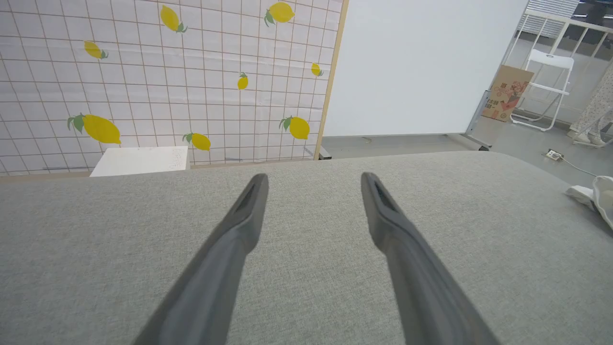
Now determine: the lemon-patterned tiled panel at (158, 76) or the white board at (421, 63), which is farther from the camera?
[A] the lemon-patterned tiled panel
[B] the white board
B
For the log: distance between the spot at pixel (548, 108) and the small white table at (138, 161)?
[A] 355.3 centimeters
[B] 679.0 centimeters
A
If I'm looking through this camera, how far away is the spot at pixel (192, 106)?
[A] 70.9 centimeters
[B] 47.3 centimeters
A
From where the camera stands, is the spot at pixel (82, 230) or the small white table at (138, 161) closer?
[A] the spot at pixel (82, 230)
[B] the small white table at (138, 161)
A
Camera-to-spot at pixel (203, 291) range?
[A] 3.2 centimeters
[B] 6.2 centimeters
B
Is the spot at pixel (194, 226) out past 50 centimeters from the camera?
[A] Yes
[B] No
B
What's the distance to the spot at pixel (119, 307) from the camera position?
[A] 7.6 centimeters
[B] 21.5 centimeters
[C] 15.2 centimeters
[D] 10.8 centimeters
C
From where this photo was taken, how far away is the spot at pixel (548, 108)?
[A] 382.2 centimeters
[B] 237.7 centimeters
B
